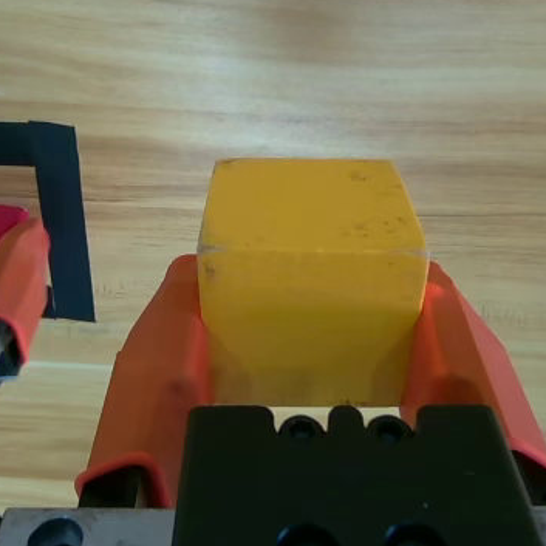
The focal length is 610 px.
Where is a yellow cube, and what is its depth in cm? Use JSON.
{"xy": [313, 257], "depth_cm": 11.2}
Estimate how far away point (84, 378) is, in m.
0.324
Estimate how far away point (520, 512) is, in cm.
6.8
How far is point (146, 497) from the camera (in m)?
0.086
